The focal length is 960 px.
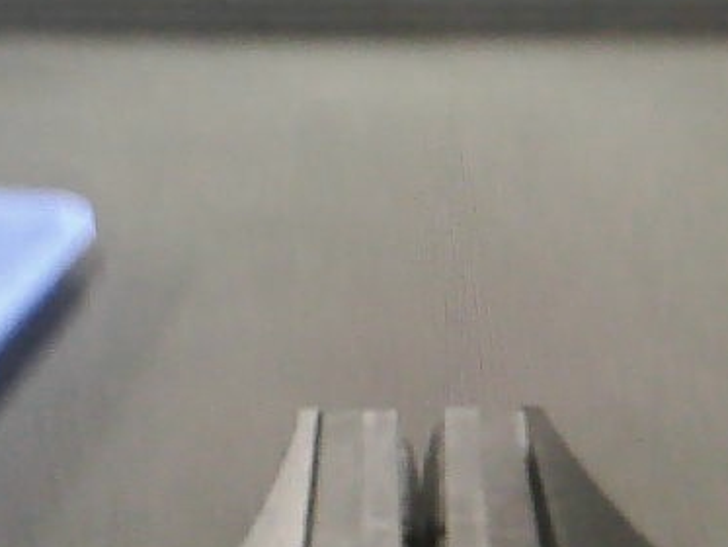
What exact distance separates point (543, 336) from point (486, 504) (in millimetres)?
346

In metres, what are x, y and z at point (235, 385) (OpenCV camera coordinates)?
(-0.054, 0.047, 0.411)

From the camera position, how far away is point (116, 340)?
1.471ft

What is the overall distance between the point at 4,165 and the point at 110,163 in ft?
0.225

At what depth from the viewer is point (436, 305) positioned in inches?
18.37

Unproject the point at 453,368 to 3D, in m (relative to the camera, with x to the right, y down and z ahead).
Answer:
(0.039, 0.041, 0.417)

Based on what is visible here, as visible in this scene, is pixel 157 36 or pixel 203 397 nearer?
pixel 203 397

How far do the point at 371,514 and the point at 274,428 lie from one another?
29.3 centimetres

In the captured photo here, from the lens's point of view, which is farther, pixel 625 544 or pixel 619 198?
pixel 619 198

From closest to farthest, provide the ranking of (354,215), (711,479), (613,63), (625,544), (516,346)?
(625,544), (711,479), (516,346), (354,215), (613,63)

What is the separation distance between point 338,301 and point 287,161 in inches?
8.21

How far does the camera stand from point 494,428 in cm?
11.1

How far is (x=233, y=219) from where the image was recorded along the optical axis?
56.9cm

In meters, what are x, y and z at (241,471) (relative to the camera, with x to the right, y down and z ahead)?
(-0.044, 0.072, 0.361)

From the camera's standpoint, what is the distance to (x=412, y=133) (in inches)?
27.56

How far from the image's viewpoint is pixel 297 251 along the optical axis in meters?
0.528

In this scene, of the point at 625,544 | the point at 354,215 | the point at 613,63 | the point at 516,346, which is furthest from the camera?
the point at 613,63

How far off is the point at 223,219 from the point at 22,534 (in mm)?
264

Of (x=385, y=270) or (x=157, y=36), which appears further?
(x=157, y=36)

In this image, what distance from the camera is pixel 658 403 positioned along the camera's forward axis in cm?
38.8

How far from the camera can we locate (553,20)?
36.73 inches

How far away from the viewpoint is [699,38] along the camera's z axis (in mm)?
915

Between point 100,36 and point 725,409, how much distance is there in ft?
2.512
